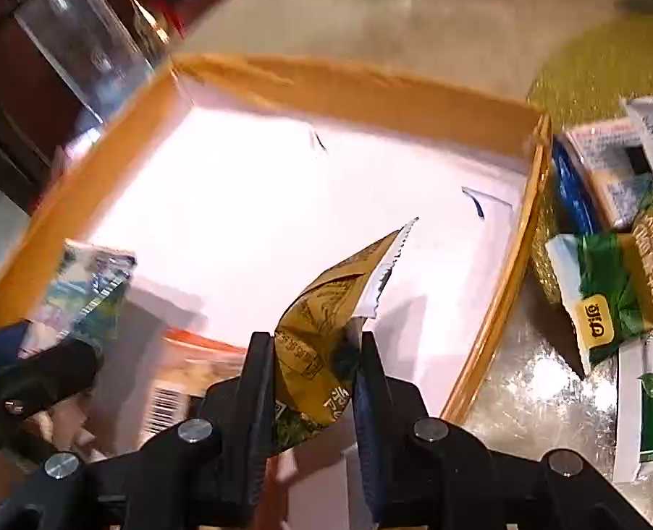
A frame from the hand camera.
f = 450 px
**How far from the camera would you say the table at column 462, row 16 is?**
31.2 cm

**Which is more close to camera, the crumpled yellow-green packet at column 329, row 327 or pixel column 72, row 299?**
The crumpled yellow-green packet at column 329, row 327

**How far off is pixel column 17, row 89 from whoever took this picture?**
89.2 cm

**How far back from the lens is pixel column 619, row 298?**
13.4 cm

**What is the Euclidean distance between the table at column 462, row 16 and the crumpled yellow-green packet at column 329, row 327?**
31.4 cm

